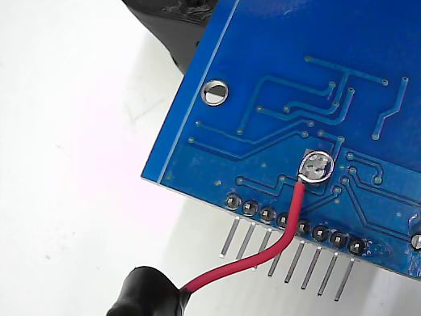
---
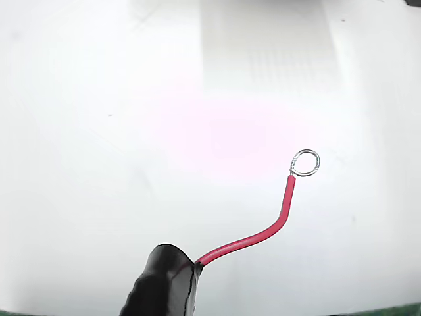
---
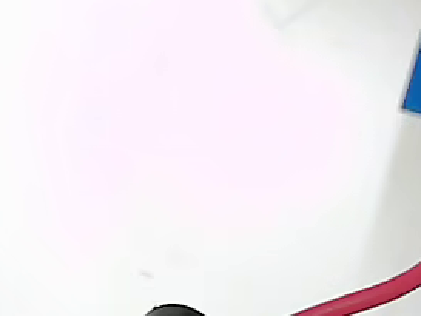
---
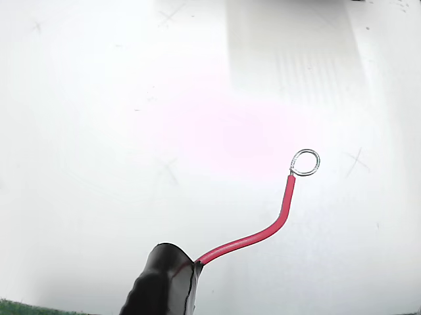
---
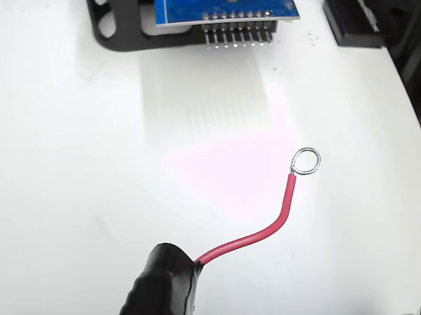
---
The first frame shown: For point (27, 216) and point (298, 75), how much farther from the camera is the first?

I'd say 0.11 metres.

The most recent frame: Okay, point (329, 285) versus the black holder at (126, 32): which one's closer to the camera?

Looks like point (329, 285).

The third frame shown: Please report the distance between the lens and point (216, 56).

Approximately 0.31 metres.

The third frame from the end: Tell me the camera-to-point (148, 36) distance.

About 0.32 metres from the camera.

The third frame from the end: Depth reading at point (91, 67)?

Point (91, 67) sits about 0.32 metres away.

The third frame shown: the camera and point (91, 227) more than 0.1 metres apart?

yes

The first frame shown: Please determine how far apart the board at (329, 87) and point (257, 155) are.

Looks like 0.03 metres.

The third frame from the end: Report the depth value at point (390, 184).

0.28 metres, roughly.

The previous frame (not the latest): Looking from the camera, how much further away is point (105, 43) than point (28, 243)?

Point (105, 43) is 0.06 metres farther back.

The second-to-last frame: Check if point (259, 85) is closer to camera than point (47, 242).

no

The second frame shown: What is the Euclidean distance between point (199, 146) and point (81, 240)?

Straight line: 0.09 metres.

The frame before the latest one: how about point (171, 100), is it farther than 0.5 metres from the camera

no

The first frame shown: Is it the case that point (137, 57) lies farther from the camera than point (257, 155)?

yes

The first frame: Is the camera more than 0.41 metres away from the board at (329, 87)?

no

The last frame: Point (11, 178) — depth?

About 0.28 metres.

